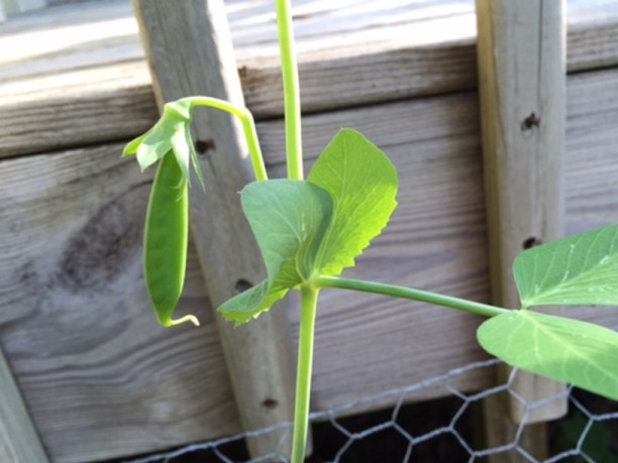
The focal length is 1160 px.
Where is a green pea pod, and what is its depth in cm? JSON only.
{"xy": [168, 239], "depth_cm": 35.5}
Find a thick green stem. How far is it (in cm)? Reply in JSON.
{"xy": [410, 294], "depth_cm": 31.9}
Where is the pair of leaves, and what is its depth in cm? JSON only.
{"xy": [590, 282], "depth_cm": 33.7}
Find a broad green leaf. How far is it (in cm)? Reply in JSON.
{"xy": [580, 356], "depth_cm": 27.9}
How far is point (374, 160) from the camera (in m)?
0.339
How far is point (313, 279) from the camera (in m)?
0.343
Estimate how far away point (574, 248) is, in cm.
34.2
